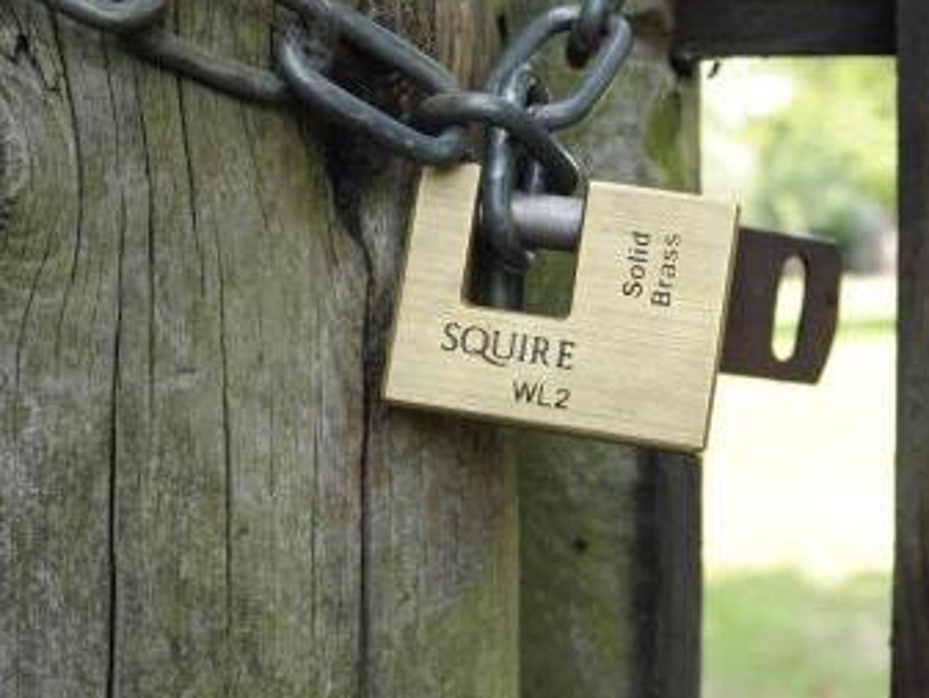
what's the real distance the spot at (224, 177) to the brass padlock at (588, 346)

About 8.7 centimetres.

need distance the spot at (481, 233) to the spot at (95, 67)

About 9.2 centimetres.

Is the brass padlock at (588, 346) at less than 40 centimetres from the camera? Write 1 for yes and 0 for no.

0

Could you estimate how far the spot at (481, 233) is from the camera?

About 56.4 centimetres.

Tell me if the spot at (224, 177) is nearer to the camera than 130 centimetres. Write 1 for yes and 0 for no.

1

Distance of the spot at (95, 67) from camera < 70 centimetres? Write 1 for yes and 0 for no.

1

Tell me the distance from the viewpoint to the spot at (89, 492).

About 55.1 centimetres.

